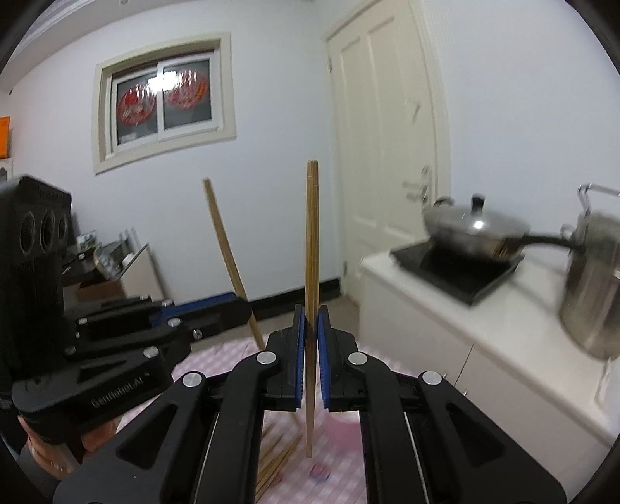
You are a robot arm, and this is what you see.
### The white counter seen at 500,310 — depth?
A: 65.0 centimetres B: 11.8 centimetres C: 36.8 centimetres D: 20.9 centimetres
C

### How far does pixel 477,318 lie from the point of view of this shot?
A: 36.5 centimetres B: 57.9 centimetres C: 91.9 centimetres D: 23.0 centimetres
A

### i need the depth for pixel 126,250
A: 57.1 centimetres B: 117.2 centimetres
B

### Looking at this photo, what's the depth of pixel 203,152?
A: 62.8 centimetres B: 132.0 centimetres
B

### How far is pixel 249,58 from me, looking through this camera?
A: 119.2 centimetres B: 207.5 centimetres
A

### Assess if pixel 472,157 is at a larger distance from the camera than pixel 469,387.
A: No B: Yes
B

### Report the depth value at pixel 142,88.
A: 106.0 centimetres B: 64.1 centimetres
A

